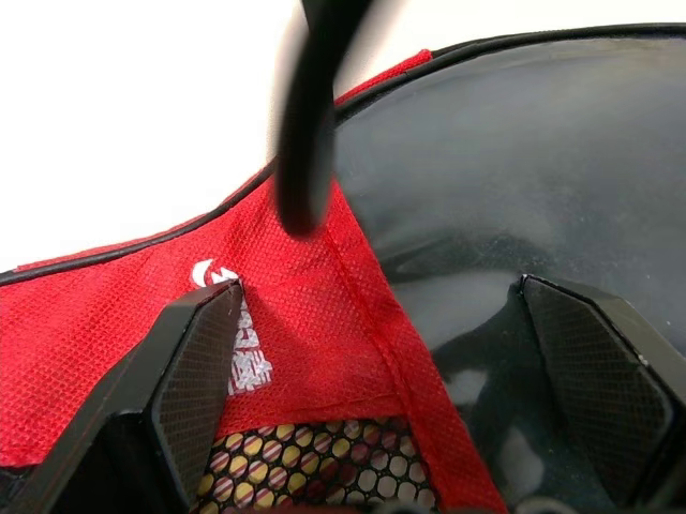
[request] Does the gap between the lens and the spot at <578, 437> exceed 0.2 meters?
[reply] No.
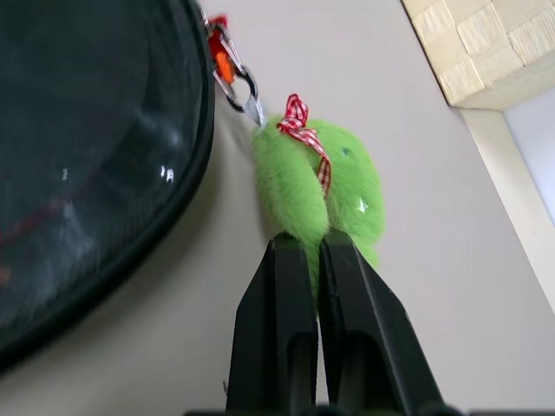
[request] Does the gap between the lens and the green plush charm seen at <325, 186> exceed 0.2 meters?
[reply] No.
